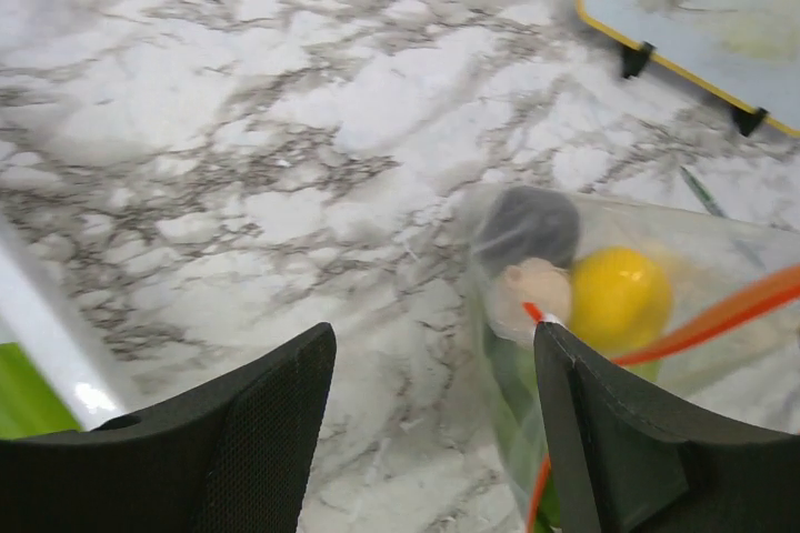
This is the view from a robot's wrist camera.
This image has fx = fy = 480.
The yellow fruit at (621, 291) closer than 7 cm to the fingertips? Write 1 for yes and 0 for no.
0

